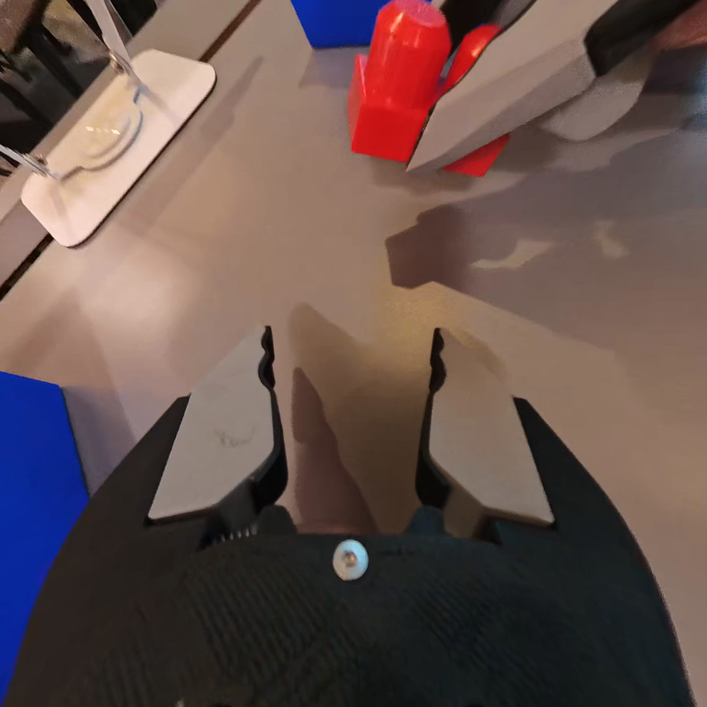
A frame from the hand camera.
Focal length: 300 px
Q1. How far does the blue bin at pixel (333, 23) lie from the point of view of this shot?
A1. 0.231 m

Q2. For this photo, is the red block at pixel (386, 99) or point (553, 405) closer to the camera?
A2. the red block at pixel (386, 99)

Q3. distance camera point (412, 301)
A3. 0.167 m

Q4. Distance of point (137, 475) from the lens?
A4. 0.067 m

